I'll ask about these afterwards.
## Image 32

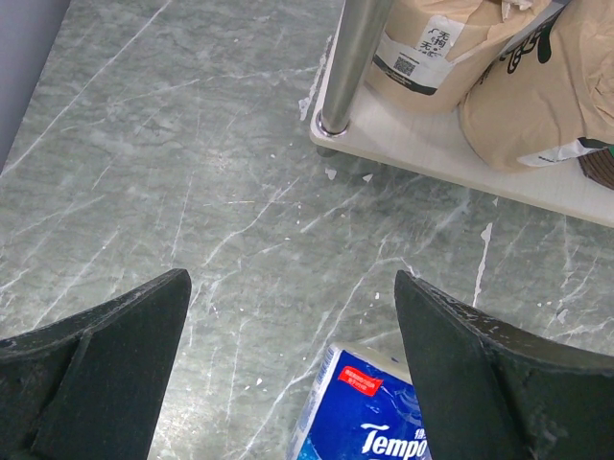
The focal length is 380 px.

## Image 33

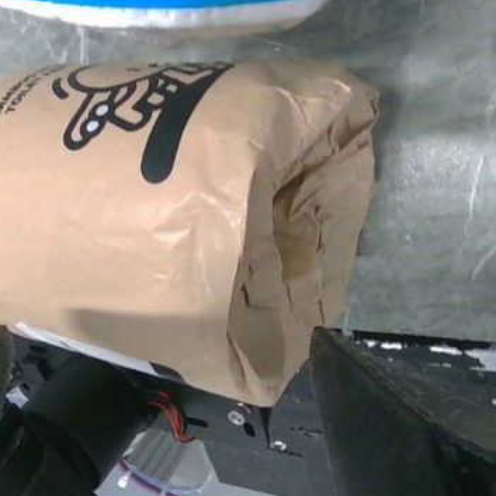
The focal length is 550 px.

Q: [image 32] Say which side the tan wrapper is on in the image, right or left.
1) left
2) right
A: 2) right
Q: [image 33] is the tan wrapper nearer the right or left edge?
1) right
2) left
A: 2) left
